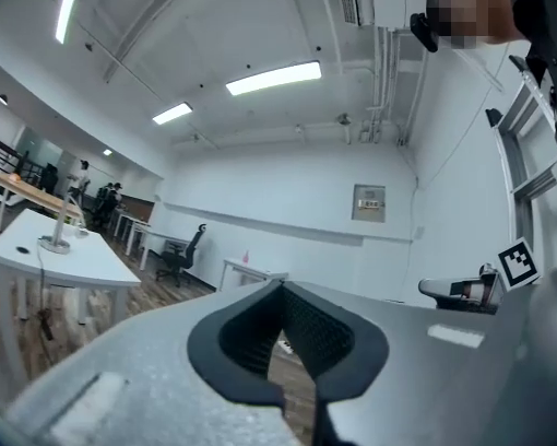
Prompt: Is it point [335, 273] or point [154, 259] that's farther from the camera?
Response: Point [154, 259].

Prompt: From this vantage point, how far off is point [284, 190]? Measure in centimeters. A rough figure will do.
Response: Roughly 268 centimeters.

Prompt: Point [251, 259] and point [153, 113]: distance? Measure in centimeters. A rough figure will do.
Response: Roughly 417 centimeters.

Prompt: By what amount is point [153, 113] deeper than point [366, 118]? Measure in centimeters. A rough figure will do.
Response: Roughly 97 centimeters.

